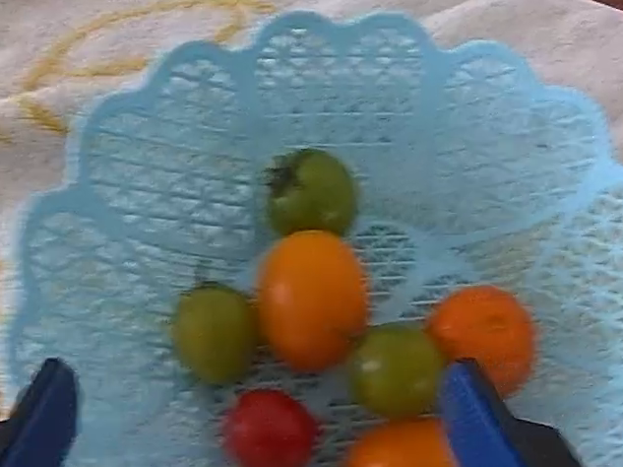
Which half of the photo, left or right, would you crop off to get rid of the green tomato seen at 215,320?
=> Left.
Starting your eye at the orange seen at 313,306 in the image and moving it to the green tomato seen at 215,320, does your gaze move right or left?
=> Left.
